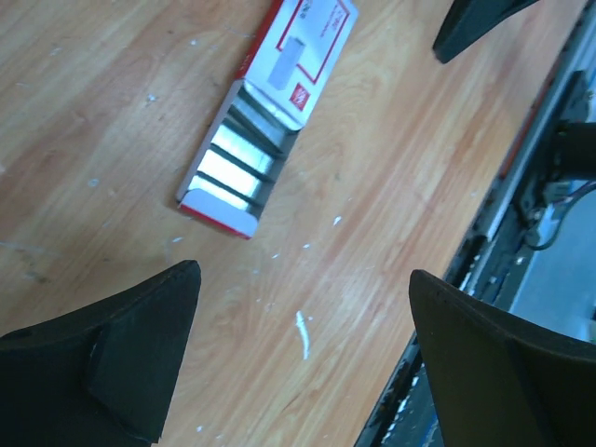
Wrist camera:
Prompt: Could you tell me how far to the left or right the small white-and-red cardboard box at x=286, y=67 is from the fingers? I need it in inches.
Response: left: 0.3in

Prompt: Given the gripper's current pointing direction, how far ahead of the fingertips is the small white-and-red cardboard box?
A) 3.1in B) 6.5in C) 28.8in D) 13.7in
Response: A

